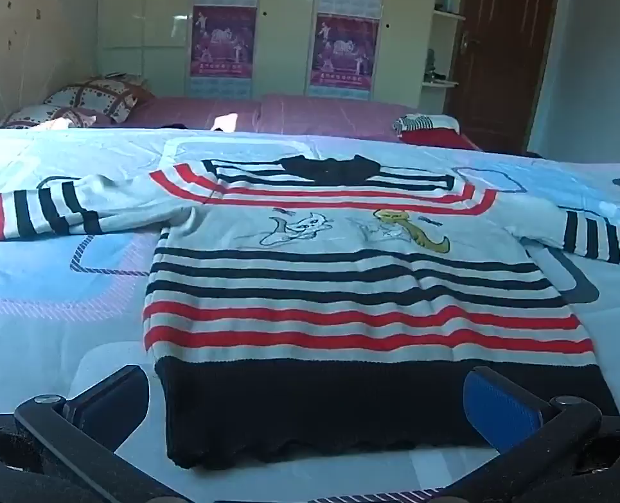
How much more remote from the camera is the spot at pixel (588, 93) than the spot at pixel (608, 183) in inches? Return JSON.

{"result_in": 82.4}

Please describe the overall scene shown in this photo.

A pale knitted garment with red and black stripes and two cartoon animal designs lies spread out on a light, patterned cloth, with the two jaws of a gripper visible at the bottom edge. Behind it are a pink-covered surface with patterned pillows at the left, pale cabinet-like panels bearing two pink posters, and a brown door at the right.

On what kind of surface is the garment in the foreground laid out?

It is laid out on a light-colored, patterned cloth covering.

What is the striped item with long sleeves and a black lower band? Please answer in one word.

Sweater

